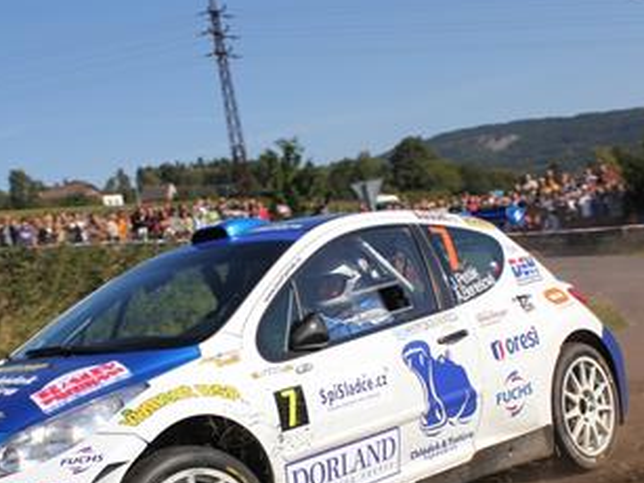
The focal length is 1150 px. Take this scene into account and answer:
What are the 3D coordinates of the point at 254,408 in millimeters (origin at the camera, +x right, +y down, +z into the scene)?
(-300, 745, 5083)

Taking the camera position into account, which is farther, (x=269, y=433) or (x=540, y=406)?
(x=540, y=406)

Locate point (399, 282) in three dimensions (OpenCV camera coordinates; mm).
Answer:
(415, 221, 6166)

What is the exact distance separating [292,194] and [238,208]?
16584mm

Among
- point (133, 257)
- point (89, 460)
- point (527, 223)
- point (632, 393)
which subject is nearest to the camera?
point (89, 460)

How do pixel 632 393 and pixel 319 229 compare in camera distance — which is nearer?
pixel 319 229

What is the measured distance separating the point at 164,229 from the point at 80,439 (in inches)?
887

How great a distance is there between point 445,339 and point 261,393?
1.36m

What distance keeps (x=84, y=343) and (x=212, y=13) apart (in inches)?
1774

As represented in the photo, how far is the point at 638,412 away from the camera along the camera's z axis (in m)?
9.00

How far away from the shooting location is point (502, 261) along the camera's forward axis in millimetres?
6982

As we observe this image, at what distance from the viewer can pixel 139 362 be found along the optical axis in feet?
16.5

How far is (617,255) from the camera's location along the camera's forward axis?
30.9 meters

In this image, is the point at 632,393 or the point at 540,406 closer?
the point at 540,406

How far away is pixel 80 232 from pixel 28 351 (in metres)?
18.7

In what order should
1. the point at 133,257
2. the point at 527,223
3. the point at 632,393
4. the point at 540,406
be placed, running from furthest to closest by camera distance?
1. the point at 527,223
2. the point at 133,257
3. the point at 632,393
4. the point at 540,406

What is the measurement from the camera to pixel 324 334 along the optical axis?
543 cm

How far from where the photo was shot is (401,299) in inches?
240

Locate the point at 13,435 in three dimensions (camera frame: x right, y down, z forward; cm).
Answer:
(-124, 78, 453)

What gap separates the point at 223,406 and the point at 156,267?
1.52 meters

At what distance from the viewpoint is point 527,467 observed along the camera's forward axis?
725 centimetres

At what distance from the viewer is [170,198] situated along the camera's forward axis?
5005 centimetres

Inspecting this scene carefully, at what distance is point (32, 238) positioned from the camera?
75.3 ft
